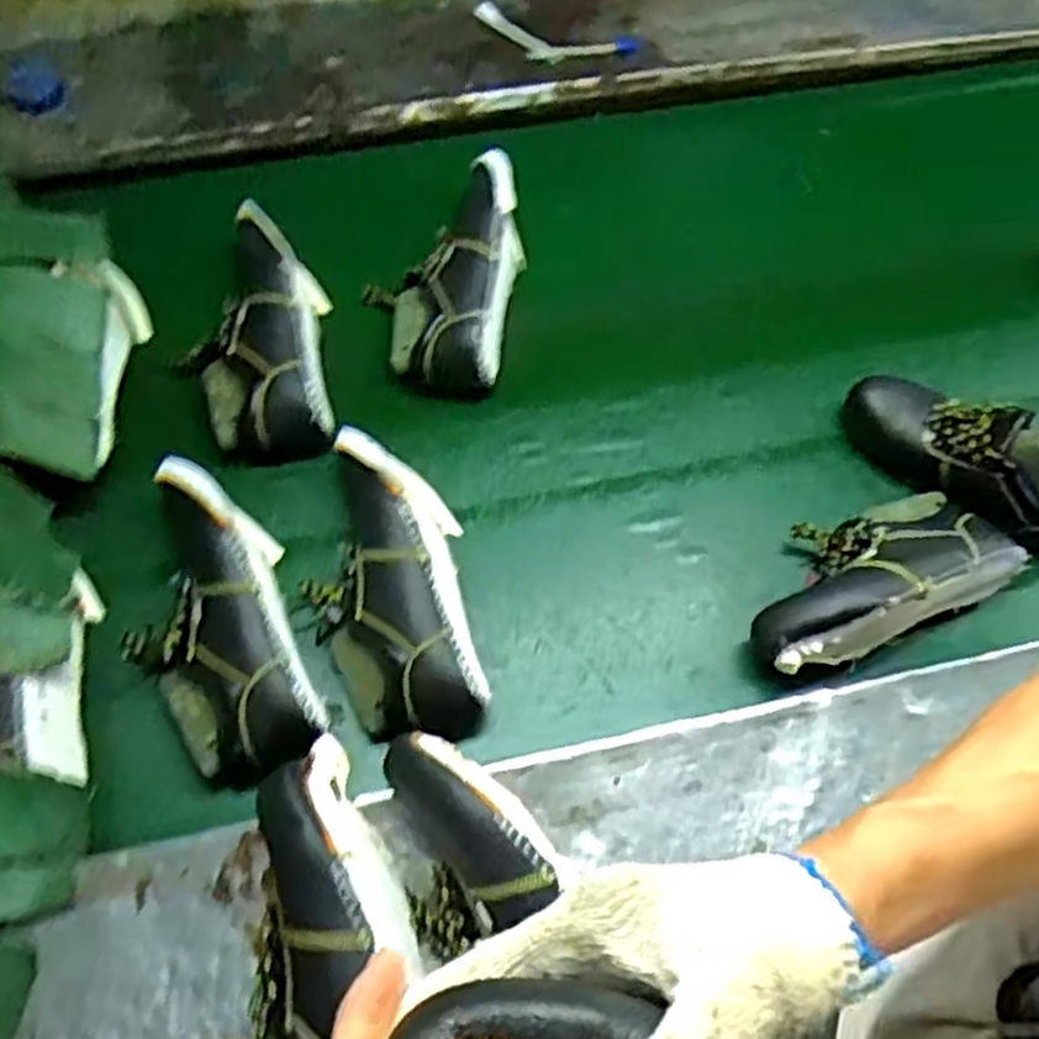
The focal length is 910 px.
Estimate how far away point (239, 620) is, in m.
0.746
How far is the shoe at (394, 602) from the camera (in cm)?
82.1
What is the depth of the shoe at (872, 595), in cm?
84.9
